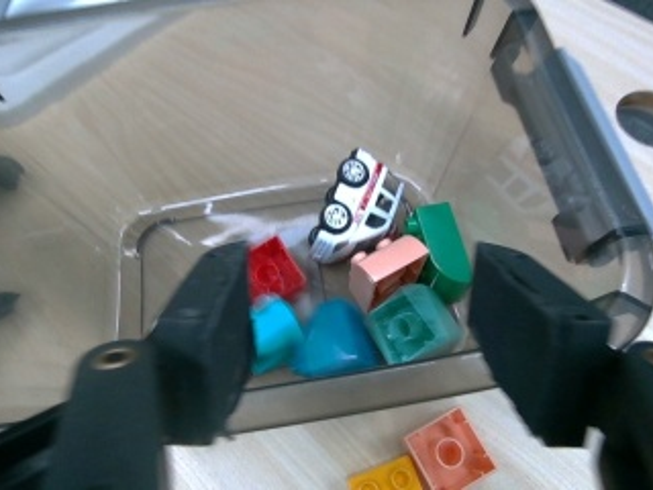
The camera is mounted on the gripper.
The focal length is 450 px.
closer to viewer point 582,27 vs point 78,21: Point 78,21.
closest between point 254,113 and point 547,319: Point 547,319.
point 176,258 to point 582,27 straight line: 34.7 cm.
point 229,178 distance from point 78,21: 12.9 cm.
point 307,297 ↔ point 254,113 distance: 10.6 cm.
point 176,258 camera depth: 27.1 cm.
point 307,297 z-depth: 25.4 cm.
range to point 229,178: 29.0 cm.
